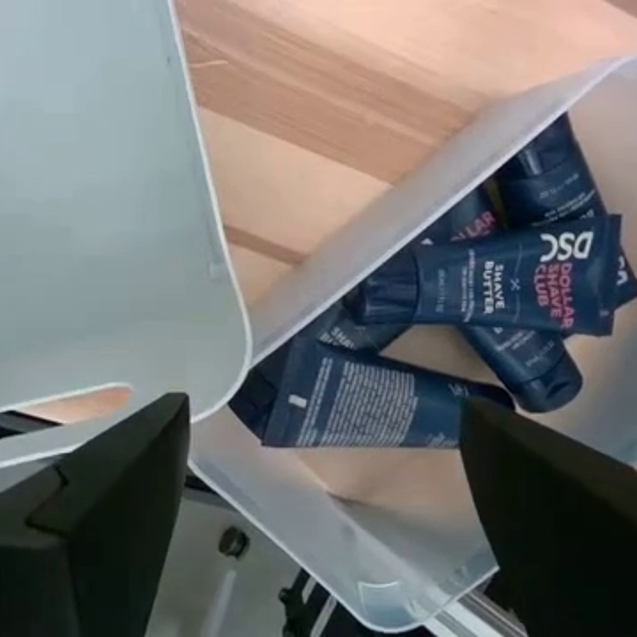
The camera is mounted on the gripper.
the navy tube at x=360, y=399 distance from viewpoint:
217 mm.
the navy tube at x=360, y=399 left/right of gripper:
Right.
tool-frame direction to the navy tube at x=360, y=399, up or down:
Down.
